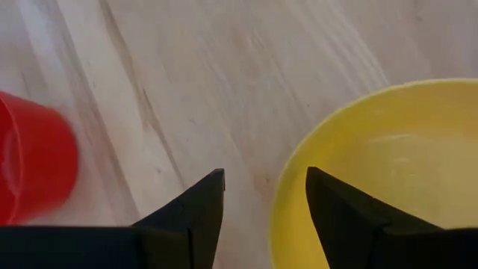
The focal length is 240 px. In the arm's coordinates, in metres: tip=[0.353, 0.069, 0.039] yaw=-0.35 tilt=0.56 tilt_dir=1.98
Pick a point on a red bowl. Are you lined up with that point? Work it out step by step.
Red bowl: pixel (33, 158)
Going straight down, the gripper lands at: (282, 169)
Gap right in the image ≈ -0.161 m
Gap up in the image ≈ 0.005 m
Image right, in the arm's axes = (cos(yaw), sin(yaw)) = (cos(-0.35), sin(-0.35)) = (0.939, -0.343)
Image up, in the arm's axes = (-sin(yaw), cos(yaw)) = (0.343, 0.939)
Move = gap right × image right + gap up × image up = -0.161 × (0.939, -0.343) + 0.005 × (0.343, 0.939) = (-0.149, 0.060) m
New position = tip + move = (0.353, 0.069) + (-0.149, 0.060) = (0.204, 0.129) m
Distance to move = √((-0.149)² + 0.060²) = 0.161 m
Lined up (within 0.02 m)? 0.161 ≥ 0.02, so no
